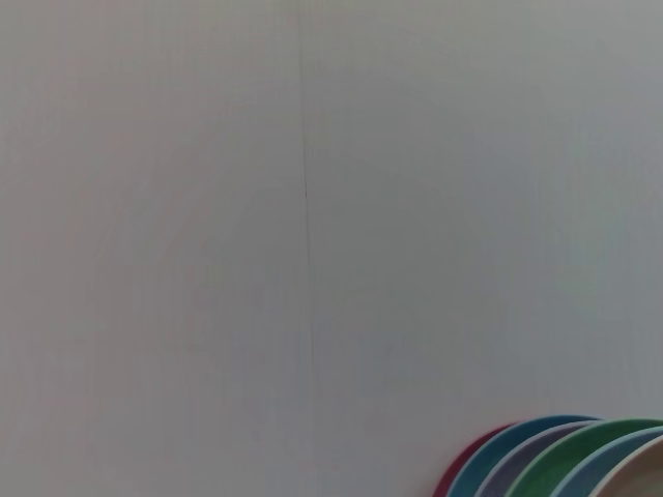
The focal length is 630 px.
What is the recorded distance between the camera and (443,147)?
1.369 ft

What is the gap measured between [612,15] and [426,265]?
222mm

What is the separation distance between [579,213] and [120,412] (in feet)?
1.047

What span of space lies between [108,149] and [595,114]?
1.054 feet

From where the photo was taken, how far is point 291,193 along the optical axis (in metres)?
0.402

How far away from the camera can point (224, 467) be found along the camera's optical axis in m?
0.381

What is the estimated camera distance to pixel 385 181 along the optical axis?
16.15 inches

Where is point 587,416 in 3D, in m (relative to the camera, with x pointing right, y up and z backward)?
(0.171, -0.108, -0.415)

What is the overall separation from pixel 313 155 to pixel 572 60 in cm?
19.2

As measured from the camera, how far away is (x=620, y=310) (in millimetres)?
424

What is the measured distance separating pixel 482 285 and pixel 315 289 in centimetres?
11.0

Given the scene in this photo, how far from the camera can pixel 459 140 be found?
41.9cm

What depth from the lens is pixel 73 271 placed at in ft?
1.251

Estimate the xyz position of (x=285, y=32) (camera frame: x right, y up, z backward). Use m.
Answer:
(-0.025, 0.142, -0.410)

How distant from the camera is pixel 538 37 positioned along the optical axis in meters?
0.434

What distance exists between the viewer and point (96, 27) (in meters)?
0.396

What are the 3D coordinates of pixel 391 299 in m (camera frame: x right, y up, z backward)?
(0.043, -0.031, -0.404)

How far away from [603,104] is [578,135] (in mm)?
29
